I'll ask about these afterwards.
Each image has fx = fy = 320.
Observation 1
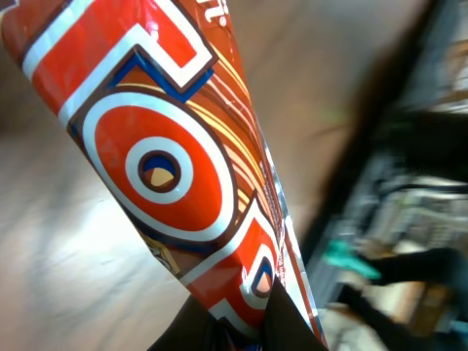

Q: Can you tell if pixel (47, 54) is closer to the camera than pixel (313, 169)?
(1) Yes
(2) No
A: (1)
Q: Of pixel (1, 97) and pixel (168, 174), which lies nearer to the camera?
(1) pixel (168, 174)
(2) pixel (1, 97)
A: (1)
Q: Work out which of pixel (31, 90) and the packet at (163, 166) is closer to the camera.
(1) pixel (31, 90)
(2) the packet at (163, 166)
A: (2)
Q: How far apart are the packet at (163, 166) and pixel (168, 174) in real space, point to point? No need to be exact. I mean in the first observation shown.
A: 2 mm.
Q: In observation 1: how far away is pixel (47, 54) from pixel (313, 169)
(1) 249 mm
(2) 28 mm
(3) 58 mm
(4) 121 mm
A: (1)
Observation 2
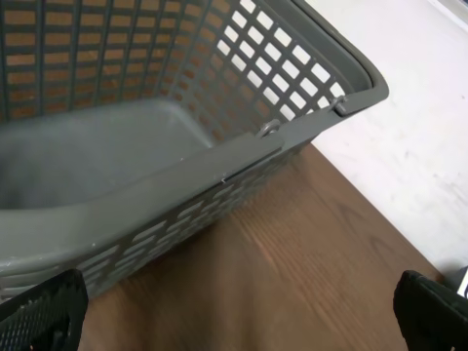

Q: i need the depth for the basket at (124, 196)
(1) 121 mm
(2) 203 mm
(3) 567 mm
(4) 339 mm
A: (1)
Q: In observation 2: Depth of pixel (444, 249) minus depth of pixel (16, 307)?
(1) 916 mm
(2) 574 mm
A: (2)
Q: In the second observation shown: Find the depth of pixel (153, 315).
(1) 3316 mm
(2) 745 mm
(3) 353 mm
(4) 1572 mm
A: (3)
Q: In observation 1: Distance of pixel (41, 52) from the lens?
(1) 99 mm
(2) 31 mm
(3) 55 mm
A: (3)
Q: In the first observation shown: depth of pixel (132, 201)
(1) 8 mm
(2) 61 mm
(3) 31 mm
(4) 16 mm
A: (2)
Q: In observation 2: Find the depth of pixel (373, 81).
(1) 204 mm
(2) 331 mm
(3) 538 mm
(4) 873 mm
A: (2)
